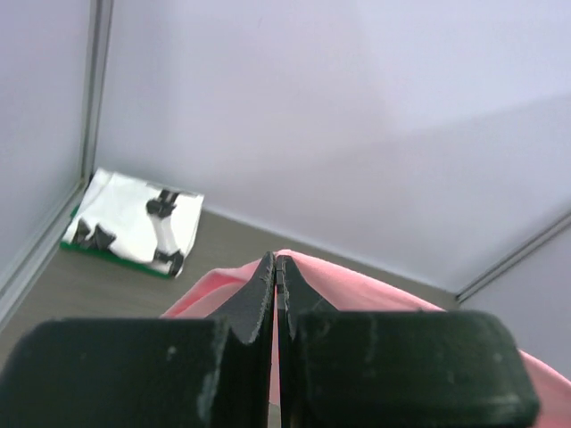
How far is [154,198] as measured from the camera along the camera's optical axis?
2.616 ft

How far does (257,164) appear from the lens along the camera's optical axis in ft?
2.78

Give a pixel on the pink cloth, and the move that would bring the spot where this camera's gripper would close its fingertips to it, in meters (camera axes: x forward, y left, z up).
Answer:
[357, 285], offset (0.032, -0.040, -0.018)

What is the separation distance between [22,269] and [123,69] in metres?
0.42

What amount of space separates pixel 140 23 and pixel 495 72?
2.277 ft

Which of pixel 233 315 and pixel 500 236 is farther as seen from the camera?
pixel 500 236

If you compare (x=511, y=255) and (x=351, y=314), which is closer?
(x=351, y=314)

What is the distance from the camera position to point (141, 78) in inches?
27.94

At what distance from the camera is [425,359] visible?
3.2 centimetres

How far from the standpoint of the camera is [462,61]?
2.235 ft

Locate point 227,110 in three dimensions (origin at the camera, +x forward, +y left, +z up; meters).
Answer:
(0.754, 0.126, 0.228)

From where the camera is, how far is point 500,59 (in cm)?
67.7

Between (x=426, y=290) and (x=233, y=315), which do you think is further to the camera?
(x=426, y=290)

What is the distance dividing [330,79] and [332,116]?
0.08 meters

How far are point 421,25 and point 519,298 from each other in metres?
0.81

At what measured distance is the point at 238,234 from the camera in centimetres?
91.2

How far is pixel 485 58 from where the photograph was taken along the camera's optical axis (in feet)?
2.22

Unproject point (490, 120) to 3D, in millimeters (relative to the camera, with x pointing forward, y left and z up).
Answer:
(764, -449, 210)
